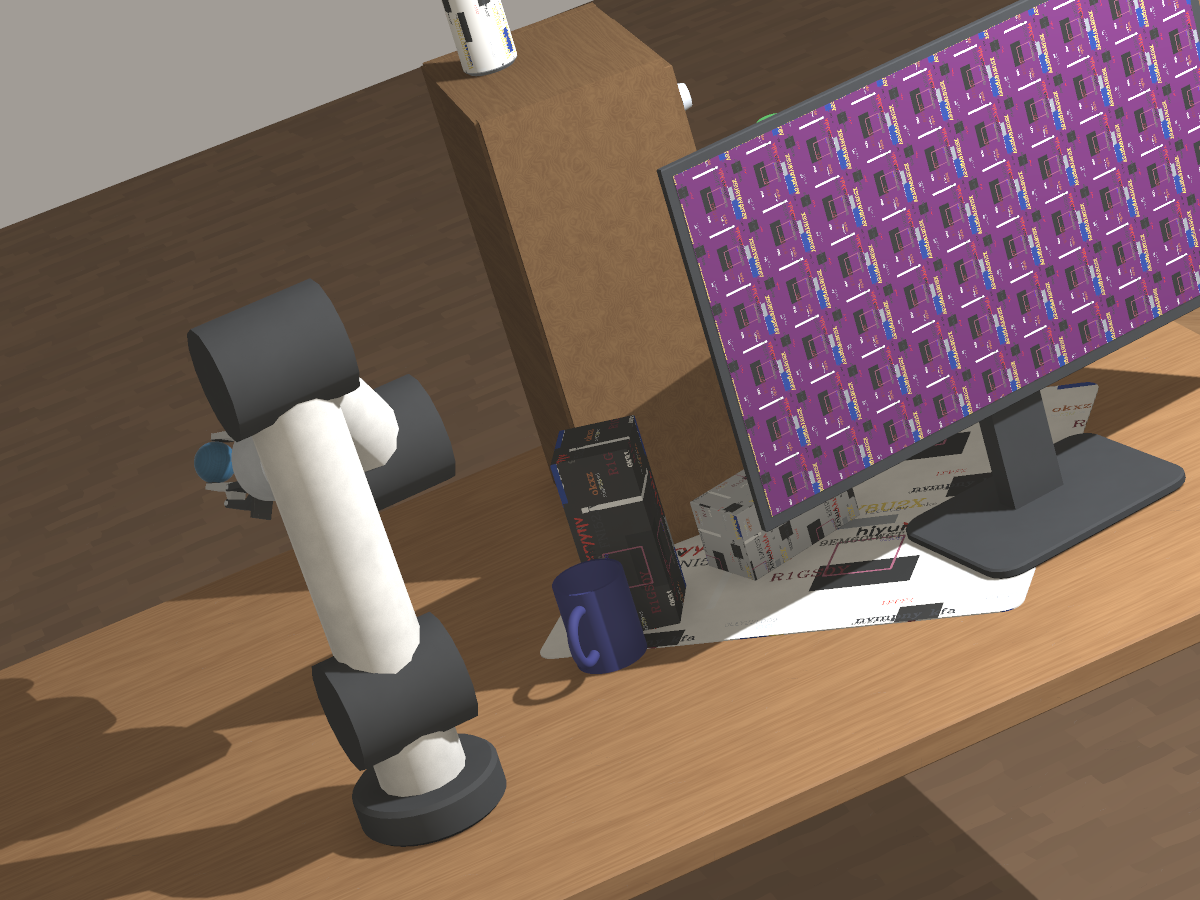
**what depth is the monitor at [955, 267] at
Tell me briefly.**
The z-distance from the camera to the monitor at [955, 267] is 2.88m.

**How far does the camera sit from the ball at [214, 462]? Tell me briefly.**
The depth of the ball at [214, 462] is 3.06m.

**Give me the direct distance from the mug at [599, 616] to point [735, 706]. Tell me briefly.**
The 3D distance between the mug at [599, 616] and point [735, 706] comes to 0.17m.

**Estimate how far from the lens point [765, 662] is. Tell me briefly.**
In camera coordinates, point [765, 662] has a depth of 2.88m.

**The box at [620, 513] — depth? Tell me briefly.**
The z-distance from the camera to the box at [620, 513] is 2.95m.

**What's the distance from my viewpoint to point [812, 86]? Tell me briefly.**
Looking through the camera, point [812, 86] is about 6.69m away.

